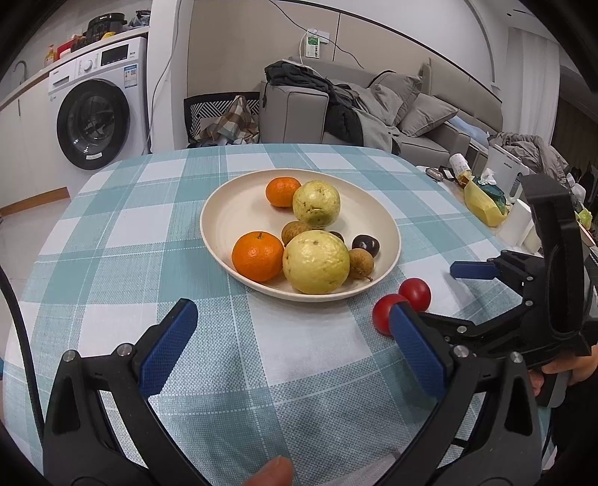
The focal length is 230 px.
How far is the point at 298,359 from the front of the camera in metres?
0.138

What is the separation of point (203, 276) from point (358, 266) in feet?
0.422

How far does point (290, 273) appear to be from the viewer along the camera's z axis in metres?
0.153

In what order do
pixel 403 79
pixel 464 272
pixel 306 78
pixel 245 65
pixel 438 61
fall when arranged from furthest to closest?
pixel 438 61, pixel 245 65, pixel 403 79, pixel 306 78, pixel 464 272

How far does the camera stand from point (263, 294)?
17.7 cm

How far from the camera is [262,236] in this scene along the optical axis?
174 millimetres

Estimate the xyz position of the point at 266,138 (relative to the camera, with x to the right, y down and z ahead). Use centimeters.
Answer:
(-15.9, -55.7, 126.4)

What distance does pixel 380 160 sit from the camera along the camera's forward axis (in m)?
0.459

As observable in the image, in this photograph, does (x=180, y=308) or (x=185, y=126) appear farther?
(x=185, y=126)

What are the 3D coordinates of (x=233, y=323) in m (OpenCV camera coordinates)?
(-0.043, 0.065, 0.154)

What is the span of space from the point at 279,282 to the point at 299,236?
0.148 feet

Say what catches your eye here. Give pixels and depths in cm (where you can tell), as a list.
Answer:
- washing machine (97, 120)
- sofa (420, 151): 114.6 cm
- cream plate (224, 209): 23.9 cm
- yellow bag (484, 204): 48.1 cm

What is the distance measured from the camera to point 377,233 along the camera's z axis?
23.8cm

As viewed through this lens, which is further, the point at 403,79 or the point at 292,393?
the point at 403,79

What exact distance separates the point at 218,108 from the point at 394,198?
1454 mm

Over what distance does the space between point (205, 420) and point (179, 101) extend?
1.427m

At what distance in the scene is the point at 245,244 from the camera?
0.166m

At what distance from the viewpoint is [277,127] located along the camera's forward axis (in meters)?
1.005
